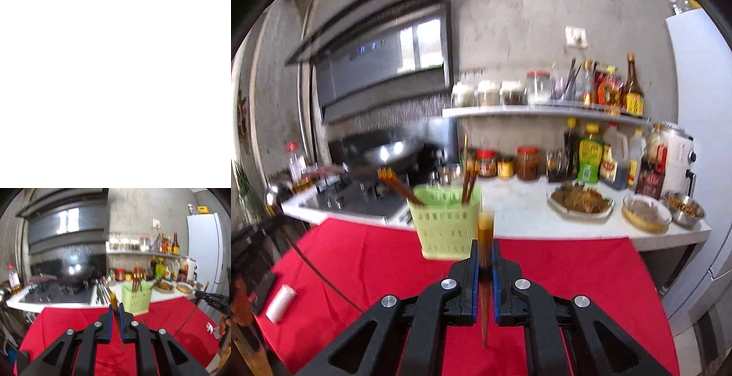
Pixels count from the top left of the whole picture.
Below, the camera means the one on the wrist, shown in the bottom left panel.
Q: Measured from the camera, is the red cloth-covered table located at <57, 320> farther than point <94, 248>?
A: No
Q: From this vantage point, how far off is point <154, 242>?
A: 70.6 cm
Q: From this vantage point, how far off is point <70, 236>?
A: 64.6 cm
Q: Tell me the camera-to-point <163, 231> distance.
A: 74.5 cm
